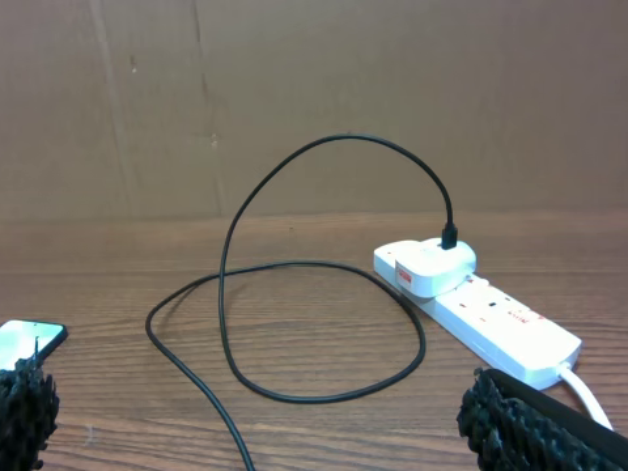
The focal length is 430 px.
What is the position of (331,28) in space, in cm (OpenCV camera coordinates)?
(2.1, -26.2, 53.8)

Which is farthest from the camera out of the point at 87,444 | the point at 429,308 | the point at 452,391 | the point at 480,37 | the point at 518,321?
the point at 480,37

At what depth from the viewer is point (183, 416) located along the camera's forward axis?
0.311 meters

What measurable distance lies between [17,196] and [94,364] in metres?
0.446

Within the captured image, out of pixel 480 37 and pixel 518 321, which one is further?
pixel 480 37

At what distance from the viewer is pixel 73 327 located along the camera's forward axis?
40.7 cm

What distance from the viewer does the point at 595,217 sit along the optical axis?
58.5cm

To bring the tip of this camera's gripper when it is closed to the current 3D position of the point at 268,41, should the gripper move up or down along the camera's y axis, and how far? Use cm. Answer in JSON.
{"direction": "up", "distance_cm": 28.7}

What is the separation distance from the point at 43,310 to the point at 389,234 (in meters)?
0.422

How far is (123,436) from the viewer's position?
29.4cm

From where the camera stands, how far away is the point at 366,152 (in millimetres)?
600

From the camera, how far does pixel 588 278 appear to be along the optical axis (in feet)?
1.511

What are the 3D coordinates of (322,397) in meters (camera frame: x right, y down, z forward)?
(0.006, 0.122, 0.324)

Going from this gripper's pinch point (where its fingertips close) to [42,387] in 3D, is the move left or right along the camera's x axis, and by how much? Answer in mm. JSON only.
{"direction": "left", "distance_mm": 47}

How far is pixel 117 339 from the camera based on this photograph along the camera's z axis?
0.391 metres

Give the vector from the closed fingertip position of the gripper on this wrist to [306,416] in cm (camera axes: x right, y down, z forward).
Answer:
(0.4, 9.8, 21.6)

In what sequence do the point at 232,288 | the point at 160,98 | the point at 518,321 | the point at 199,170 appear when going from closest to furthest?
1. the point at 518,321
2. the point at 232,288
3. the point at 160,98
4. the point at 199,170

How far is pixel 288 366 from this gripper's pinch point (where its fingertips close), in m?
0.273

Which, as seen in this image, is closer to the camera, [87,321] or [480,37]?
[87,321]

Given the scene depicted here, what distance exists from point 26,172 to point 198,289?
1.312 feet

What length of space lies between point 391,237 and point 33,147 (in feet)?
1.815

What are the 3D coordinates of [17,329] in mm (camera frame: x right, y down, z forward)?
(-295, 94, 393)

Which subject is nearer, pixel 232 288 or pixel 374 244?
pixel 232 288

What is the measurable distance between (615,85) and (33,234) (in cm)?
82.6

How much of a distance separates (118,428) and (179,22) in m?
0.486

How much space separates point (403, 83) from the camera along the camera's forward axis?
56.2 centimetres

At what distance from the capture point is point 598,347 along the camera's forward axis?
1.213ft
